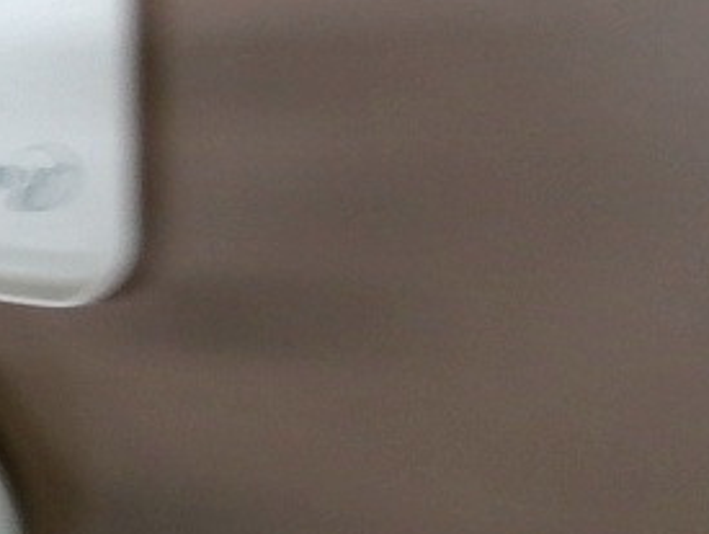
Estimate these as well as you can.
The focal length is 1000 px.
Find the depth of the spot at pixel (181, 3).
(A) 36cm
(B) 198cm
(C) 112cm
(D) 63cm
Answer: A
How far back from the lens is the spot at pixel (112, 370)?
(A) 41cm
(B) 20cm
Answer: A
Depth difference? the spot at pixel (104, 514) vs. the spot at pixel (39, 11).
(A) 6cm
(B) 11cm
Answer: A
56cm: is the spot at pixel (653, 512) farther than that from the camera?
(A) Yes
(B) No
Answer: B
